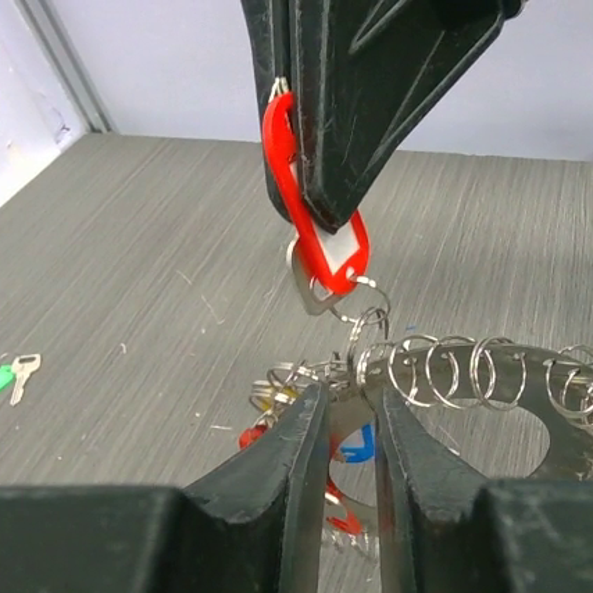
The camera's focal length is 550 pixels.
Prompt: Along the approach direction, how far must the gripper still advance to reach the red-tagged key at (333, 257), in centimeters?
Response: approximately 1.6 cm

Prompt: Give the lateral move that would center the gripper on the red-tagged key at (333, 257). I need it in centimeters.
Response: left by 0.3 cm

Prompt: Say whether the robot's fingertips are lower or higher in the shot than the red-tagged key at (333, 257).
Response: lower

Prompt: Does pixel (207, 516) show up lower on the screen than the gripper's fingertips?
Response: yes

